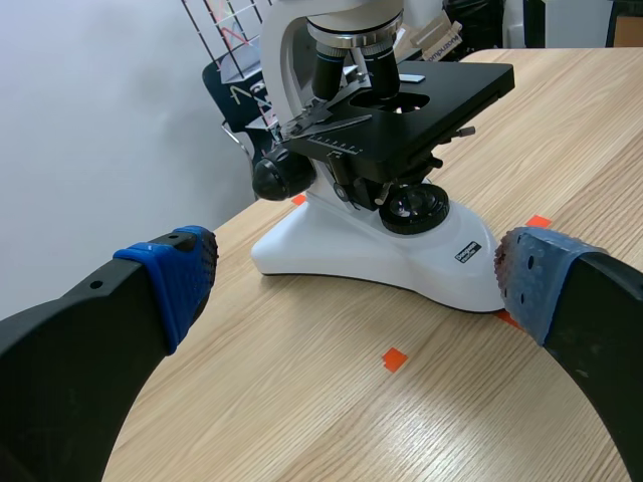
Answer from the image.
Q: I'd like the distance from the camera to the spot at (433, 38). In centimetres, please. Tell me briefly.
A: The spot at (433, 38) has a depth from the camera of 191.4 centimetres.
Q: What distance separates the spot at (225, 43) from the camera? In centimetres, please. Tell me briefly.
A: The camera is separated from the spot at (225, 43) by 129.4 centimetres.
Q: the spot at (317, 236) further from lens than the spot at (412, 89)
(Y/N)
A: Y
Q: For the log: distance between the spot at (120, 231) and the spot at (317, 236)? In centimetres, please. Tell me briefly.
A: The straight-line distance between the spot at (120, 231) and the spot at (317, 236) is 113.7 centimetres.
